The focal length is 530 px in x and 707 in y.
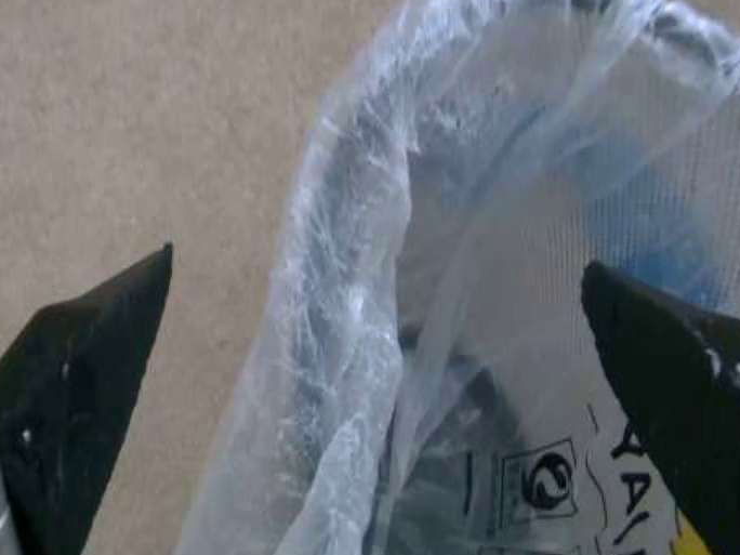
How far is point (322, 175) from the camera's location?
0.152 meters

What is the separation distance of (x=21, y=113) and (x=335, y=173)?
1.304 ft

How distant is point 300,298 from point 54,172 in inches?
14.42

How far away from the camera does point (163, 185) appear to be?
43.2 centimetres

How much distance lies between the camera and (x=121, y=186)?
42.3 cm

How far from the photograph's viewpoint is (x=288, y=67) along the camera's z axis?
1.621ft

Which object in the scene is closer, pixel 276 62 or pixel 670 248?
pixel 670 248

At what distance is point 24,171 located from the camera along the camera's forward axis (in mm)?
407

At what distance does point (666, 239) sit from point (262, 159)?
0.316 m

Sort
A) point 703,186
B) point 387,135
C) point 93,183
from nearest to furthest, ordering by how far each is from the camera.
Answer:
point 387,135, point 703,186, point 93,183

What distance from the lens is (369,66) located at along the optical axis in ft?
0.529

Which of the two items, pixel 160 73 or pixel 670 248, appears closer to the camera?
pixel 670 248

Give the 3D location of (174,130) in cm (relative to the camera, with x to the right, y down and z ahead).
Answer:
(-17.0, -9.6, 44.9)

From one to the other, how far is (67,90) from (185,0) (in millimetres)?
127

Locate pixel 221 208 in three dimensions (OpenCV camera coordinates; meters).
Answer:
(-0.125, -0.044, 0.437)

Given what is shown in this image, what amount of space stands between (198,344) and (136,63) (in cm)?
20.8

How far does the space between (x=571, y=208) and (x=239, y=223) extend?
26.5cm

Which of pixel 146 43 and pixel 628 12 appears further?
pixel 146 43

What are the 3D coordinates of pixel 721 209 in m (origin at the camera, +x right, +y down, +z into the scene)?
(0.154, -0.023, 0.240)

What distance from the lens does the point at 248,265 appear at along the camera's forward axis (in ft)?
1.405

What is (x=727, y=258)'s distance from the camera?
24.4 cm

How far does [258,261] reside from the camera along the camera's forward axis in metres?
0.431

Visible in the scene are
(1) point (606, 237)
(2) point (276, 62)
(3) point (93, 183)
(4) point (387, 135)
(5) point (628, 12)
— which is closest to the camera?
(4) point (387, 135)
